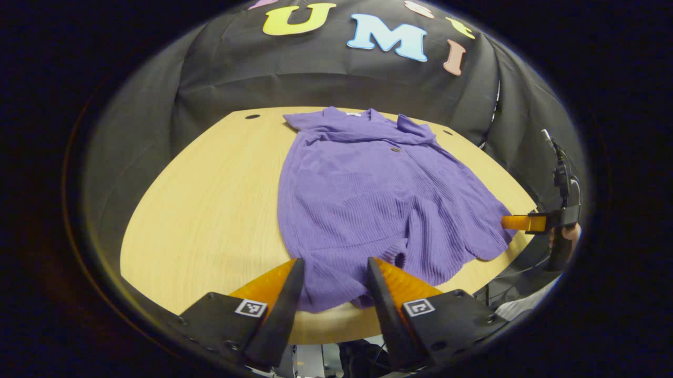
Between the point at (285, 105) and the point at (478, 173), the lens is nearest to the point at (478, 173).
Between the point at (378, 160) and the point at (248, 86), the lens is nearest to the point at (378, 160).
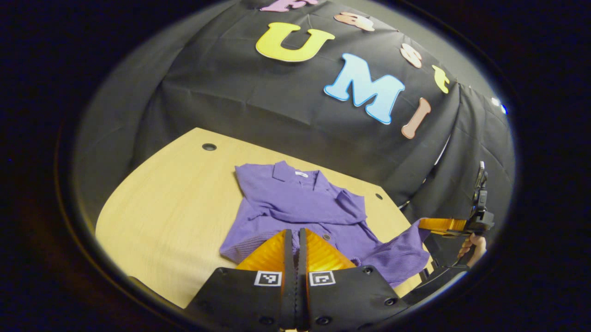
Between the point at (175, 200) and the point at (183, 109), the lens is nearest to the point at (175, 200).
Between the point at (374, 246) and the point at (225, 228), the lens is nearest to the point at (225, 228).
